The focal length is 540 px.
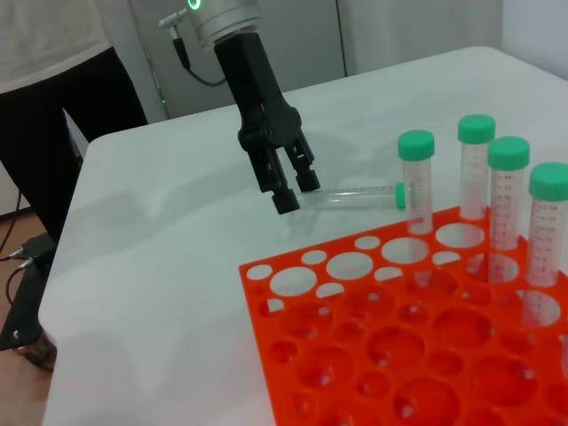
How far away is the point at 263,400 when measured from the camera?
0.34 metres

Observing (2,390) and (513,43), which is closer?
(513,43)

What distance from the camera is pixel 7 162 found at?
1270 millimetres

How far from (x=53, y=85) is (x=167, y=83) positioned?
98.7 cm

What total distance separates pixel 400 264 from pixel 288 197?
0.17 meters

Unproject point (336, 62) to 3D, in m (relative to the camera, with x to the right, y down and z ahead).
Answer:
(0.182, -0.592, 2.098)

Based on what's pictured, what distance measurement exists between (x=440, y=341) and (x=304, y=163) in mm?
279

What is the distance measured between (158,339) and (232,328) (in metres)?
0.06

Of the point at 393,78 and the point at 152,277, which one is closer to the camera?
the point at 152,277

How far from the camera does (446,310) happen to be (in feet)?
0.97

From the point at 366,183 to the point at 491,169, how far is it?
0.25 meters

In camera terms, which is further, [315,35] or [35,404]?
[315,35]

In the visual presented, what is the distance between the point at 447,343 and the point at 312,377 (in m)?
0.07

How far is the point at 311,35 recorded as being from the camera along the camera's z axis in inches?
80.24

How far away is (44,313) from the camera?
0.44m

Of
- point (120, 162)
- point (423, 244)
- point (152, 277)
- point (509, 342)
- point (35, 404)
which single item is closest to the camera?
point (509, 342)

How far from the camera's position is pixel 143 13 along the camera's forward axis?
6.650 ft

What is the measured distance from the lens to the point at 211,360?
370 millimetres

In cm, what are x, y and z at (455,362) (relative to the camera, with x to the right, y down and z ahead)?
(8.2, 7.3, 26.7)

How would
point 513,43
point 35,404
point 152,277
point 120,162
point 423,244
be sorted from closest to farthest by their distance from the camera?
point 423,244 → point 152,277 → point 120,162 → point 513,43 → point 35,404

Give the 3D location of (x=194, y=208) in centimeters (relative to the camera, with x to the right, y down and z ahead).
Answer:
(-9.7, -0.7, 54.9)

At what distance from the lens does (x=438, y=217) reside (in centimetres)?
35.2

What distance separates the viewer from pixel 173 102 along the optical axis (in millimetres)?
2245
